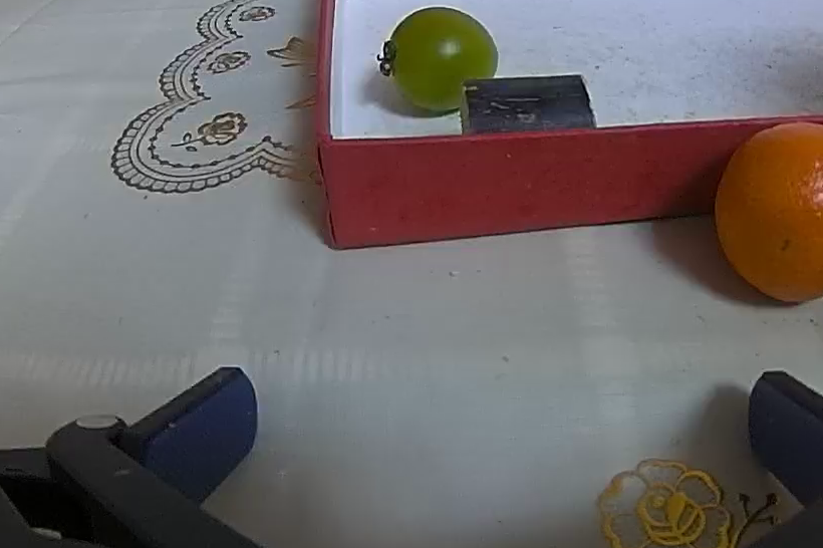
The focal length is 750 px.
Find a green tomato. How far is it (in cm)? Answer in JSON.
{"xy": [443, 56], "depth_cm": 23.0}
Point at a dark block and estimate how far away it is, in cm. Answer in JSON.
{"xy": [528, 104], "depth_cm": 19.0}
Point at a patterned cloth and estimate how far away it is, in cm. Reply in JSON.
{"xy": [24, 165], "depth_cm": 22.5}
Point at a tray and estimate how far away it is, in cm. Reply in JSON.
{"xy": [526, 180], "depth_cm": 18.7}
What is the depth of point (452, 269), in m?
0.189
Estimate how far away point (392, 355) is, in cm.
16.5
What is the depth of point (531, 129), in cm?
18.6
